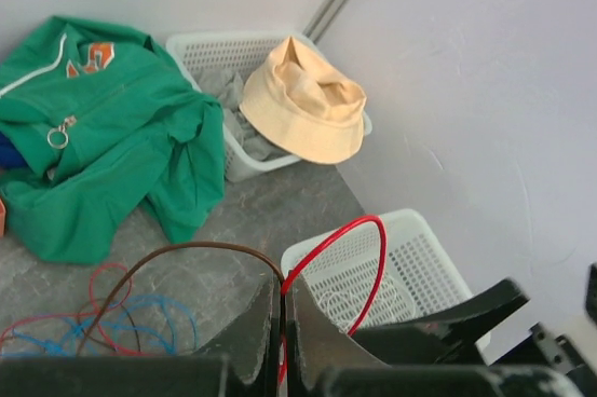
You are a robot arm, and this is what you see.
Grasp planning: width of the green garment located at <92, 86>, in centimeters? ~24.2 cm
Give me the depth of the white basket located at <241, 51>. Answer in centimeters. ~76.3 cm
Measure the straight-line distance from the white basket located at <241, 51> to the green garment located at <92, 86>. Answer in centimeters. ~35.0 cm
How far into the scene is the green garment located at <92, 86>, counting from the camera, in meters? ~0.483 m
